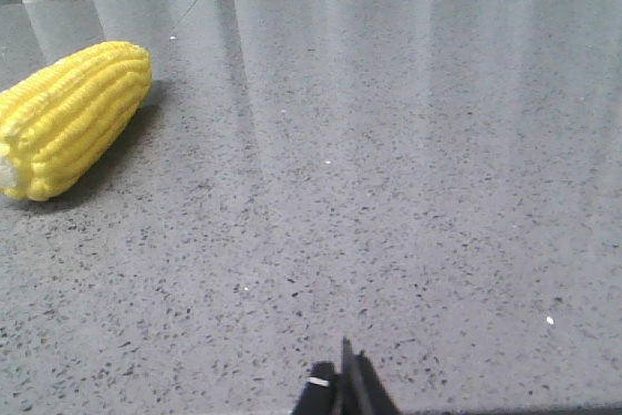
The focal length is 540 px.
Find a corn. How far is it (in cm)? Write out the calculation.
Pixel: (51, 126)
Edge pixels: (39, 71), (93, 163)
Size in pixels = √((93 − 39)² + (163 − 71)²) = 107 px
Physical size ≈ 5.5 cm
Depth = focal length × physical size / size in pixels = 540 × 5.5 / 107 = 27.8 cm
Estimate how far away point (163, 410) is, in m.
0.169
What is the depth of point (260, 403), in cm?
16.9
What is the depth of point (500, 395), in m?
0.168
